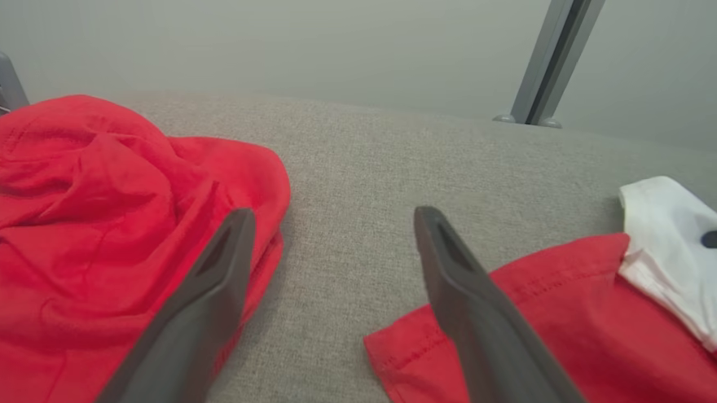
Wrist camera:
Between pixel (228,234) and pixel (590,334), the object deeper in the scene is pixel (590,334).
The range offset of pixel (180,50) beyond pixel (130,143) is 422 mm.
In camera coordinates, pixel (148,110) has a depth of 361 mm.
Pixel (52,373) appears at a camera distance of 128 mm.
Going straight from pixel (52,373) to pixel (590,334) covers 194 mm.
